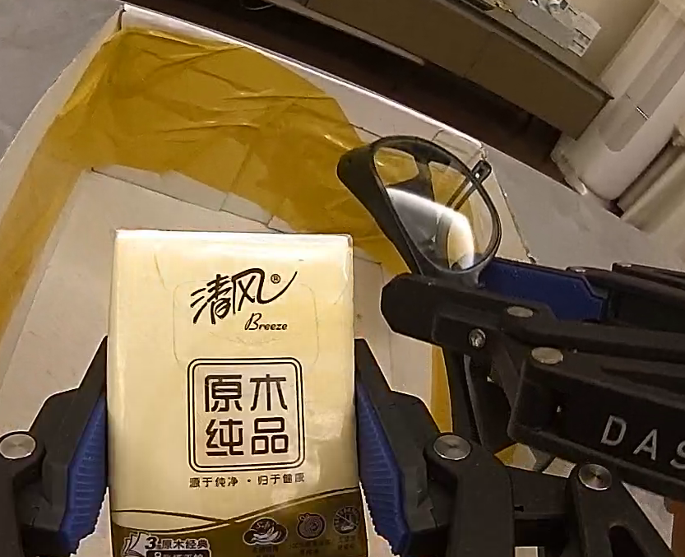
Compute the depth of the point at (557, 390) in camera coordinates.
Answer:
8.8 centimeters
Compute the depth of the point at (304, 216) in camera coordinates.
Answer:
31.1 centimeters
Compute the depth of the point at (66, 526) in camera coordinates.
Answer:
6.1 centimeters
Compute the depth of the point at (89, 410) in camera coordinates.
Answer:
8.2 centimeters
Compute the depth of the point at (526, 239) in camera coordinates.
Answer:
50.9 centimeters
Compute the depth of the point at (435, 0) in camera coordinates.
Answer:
130.6 centimeters
